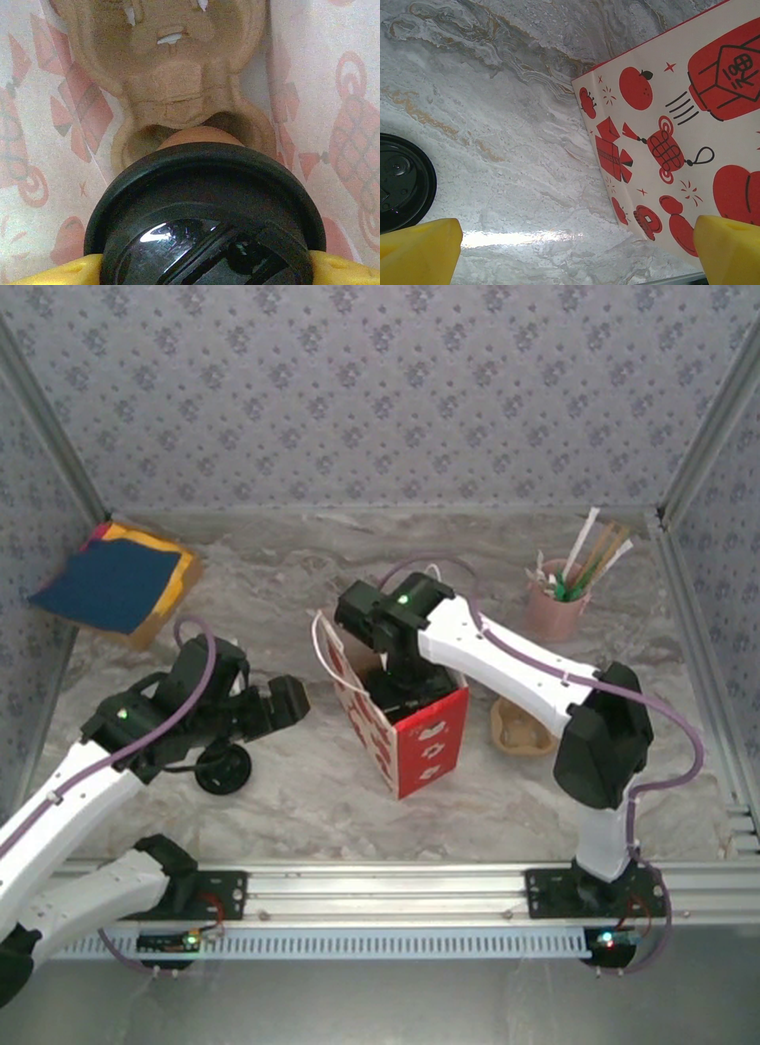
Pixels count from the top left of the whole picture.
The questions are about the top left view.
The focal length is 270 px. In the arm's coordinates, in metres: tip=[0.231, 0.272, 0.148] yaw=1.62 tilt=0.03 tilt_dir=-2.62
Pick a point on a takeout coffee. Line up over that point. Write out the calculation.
Takeout coffee: pixel (204, 222)
Going straight down, the gripper lands at: (204, 268)
Gap right in the image ≈ 0.000 m
Gap up in the image ≈ 0.027 m
Image right, in the arm's axes = (cos(yaw), sin(yaw)) = (cos(1.62), sin(1.62)) = (-0.049, 0.999)
Image up, in the arm's axes = (-sin(yaw), cos(yaw)) = (-0.999, -0.049)
Move = gap right * image right + gap up * image up = 0.000 * (-0.049, 0.999) + 0.027 * (-0.999, -0.049) = (-0.027, -0.001) m
Goal = tip + move = (0.231, 0.272) + (-0.027, -0.001) = (0.204, 0.271) m
Length of the move = sqrt((-0.027)^2 + (-0.001)^2) = 0.027 m
Lined up already (within 0.02 m)? 0.027 >= 0.02, so no
